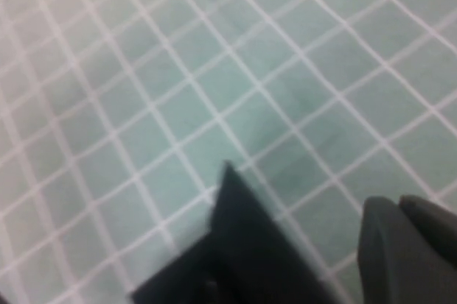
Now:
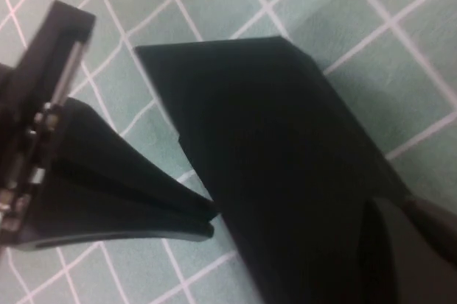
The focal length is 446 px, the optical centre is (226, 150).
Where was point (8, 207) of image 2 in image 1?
out of view
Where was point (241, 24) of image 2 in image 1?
[184, 204]
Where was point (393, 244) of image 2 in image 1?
on the gripper
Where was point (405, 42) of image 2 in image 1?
[293, 226]
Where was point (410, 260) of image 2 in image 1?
on the gripper
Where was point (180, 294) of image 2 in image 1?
out of view
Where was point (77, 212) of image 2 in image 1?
out of view
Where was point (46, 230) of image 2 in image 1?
out of view
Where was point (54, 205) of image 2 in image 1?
out of view
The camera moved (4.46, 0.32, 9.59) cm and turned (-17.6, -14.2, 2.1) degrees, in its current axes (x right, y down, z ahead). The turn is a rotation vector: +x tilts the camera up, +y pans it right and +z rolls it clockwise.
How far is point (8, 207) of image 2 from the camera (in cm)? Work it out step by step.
Match in image 1: out of view, so can't triangulate
Depth: about 15.9 cm
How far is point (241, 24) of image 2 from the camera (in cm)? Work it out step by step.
Match in image 1: (184, 204)
Lens distortion: small
With the camera's turn undone = (184, 204) rotated by (17.6, 14.2, -2.1) degrees = (296, 64)
Shift in x = 296 - 241 = 55 px
Pixels from centre = 296 - 226 = 70 px
Depth = (focal length * move right - pixels from centre * move ahead) / shift = (446 * 4.46 - 70 * 9.59) / 55 = (1989.16 - 671.3) / 55 = 1317.86 / 55 = 24.0 cm
